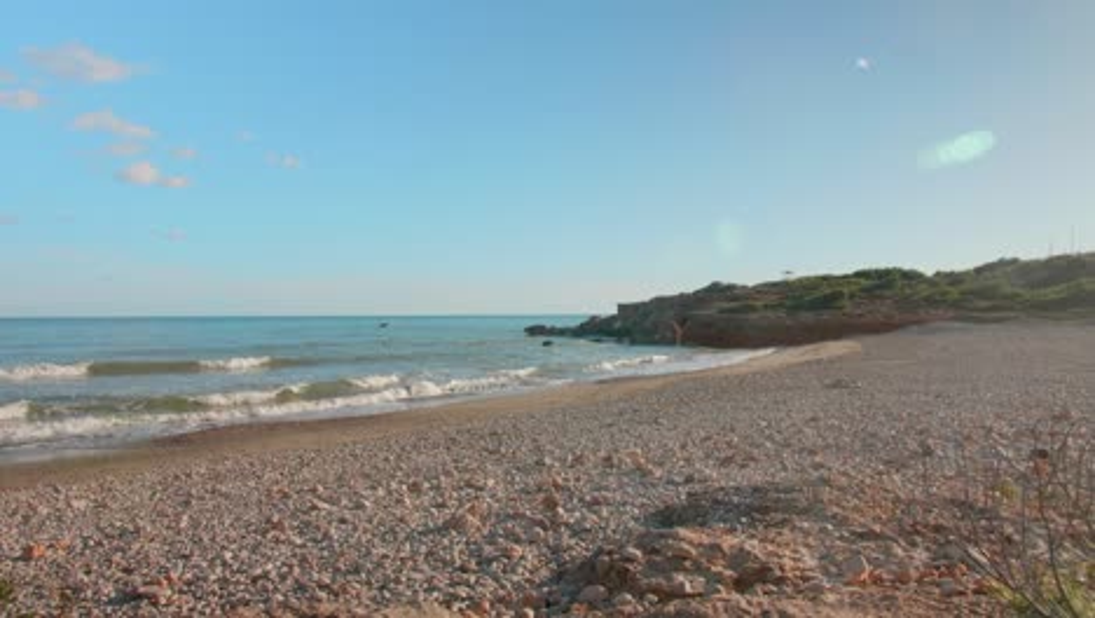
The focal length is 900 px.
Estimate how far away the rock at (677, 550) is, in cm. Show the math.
Edges: (661, 546), (697, 552)
Actual size ~ 23.8 cm
Size in pixels = sqrt((697 - 661)**2 + (552 - 546)**2) = 36 px
Depth = focal length * actual size / size in pixels = 900 * 23.8 / 36 = 595.0 cm
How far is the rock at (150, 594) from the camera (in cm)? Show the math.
Edges: (137, 588), (170, 599)
Actual size ~ 23.8 cm
Size in pixels = sqrt((170 - 137)**2 + (599 - 588)**2) = 35 px
Depth = focal length * actual size / size in pixels = 900 * 23.8 / 35 = 612.0 cm
